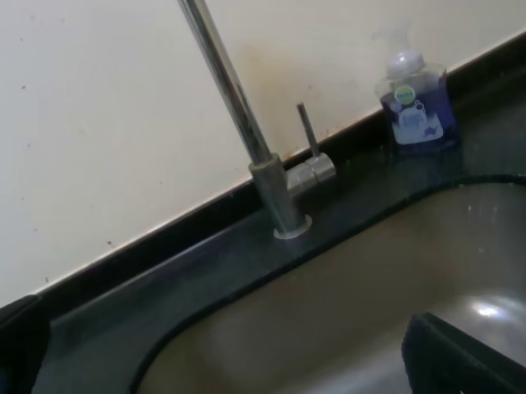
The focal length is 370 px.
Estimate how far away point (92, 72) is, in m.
0.34
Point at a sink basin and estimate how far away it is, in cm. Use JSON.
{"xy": [472, 258], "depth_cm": 29.6}
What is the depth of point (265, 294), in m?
0.30
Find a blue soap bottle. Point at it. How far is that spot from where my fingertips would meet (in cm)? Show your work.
Where the fingertips would meet: at (229, 305), depth ~ 9.8 cm
Blue soap bottle: at (411, 91), depth ~ 32.4 cm
Ahead = object depth - fingertip depth = 32.4 - 9.8 = 22.6 cm
Right of the fingertips ~ 16.2 cm
Down from the fingertips ~ -12.2 cm
Straight-line distance = sqrt(ahead**2 + right**2 + down**2) = sqrt(22.6**2 + 16.2**2 + (-12.2)**2) = 30.4 cm
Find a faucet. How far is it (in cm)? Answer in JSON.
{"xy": [280, 185], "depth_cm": 31.8}
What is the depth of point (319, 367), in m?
0.30
